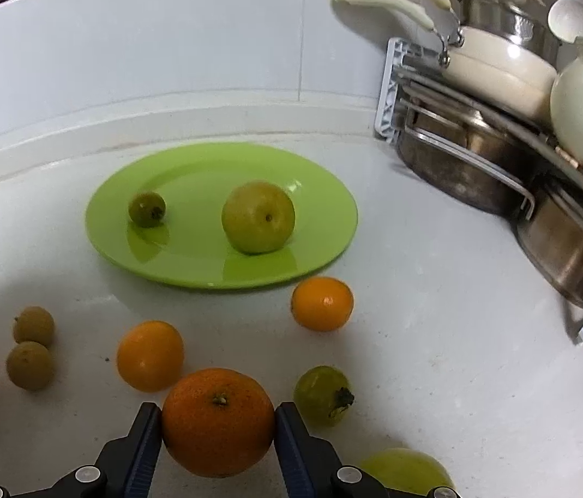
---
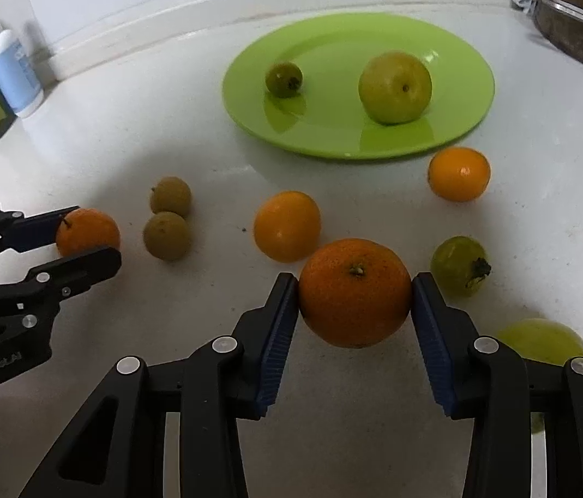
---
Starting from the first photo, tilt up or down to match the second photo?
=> down
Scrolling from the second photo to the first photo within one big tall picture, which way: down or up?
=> up
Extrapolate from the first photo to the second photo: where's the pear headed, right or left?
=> right
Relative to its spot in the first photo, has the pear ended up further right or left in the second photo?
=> right
